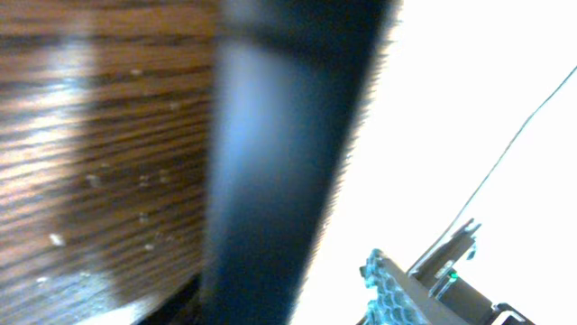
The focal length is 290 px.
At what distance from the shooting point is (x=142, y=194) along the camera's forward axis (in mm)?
63

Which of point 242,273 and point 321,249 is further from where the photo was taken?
point 321,249

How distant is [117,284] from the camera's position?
0.235 ft

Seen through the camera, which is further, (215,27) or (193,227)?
(193,227)

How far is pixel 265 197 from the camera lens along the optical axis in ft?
0.30

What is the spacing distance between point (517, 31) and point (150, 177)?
19.4 centimetres

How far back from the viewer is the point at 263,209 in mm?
94

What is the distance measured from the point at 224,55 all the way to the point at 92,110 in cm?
2.6

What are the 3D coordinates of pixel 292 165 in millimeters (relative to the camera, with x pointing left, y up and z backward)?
(-1, -1, -91)

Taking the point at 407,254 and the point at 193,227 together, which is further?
the point at 407,254

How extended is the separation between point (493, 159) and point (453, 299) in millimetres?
181

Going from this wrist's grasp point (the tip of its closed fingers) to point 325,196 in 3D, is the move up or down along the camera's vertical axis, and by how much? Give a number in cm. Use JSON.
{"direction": "up", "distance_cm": 2.1}

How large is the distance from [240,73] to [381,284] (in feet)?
0.20

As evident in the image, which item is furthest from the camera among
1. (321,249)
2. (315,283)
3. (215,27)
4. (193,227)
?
(315,283)

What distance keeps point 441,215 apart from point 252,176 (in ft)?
0.90

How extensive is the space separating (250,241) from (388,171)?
0.08 m

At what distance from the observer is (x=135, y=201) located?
6.3 centimetres

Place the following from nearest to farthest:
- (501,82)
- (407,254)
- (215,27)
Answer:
(215,27) → (501,82) → (407,254)

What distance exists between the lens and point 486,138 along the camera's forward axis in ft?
0.81

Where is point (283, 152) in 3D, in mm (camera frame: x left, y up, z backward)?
(2, 3, -85)

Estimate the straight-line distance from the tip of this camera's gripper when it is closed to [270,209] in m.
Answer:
0.02

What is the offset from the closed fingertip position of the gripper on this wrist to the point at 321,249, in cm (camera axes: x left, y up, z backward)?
(-1.6, -0.8, -4.7)

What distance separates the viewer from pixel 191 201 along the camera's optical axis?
0.239 ft

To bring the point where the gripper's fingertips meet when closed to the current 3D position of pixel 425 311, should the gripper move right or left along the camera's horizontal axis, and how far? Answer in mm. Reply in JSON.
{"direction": "right", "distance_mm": 29}

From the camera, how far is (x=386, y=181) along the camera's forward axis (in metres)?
0.15

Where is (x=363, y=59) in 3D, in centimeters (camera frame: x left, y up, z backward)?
(-2.2, 3.1, -8.6)

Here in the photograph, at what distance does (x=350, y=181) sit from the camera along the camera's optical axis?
0.409 feet
